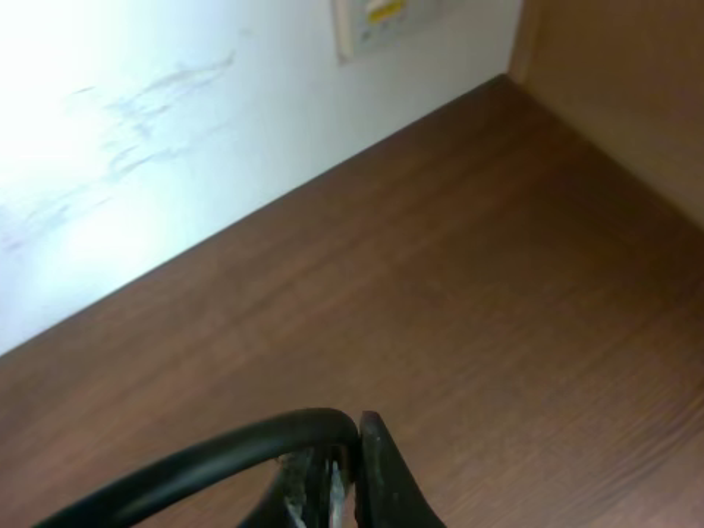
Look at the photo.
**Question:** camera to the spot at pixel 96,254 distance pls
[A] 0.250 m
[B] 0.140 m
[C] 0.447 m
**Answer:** [C] 0.447 m

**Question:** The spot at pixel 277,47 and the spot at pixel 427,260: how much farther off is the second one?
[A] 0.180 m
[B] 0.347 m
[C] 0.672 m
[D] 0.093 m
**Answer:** [D] 0.093 m

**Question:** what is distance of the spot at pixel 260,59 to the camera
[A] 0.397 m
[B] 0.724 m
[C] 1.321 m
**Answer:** [A] 0.397 m

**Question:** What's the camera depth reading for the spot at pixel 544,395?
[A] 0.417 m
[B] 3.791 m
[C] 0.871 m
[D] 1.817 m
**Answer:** [A] 0.417 m

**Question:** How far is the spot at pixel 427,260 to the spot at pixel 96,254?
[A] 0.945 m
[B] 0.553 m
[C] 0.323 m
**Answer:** [C] 0.323 m

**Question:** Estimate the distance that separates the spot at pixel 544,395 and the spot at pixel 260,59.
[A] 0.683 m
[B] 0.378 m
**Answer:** [B] 0.378 m

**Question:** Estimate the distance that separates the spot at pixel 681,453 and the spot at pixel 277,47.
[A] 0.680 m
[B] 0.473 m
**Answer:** [B] 0.473 m

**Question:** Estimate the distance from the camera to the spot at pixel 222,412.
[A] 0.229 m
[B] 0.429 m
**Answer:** [B] 0.429 m

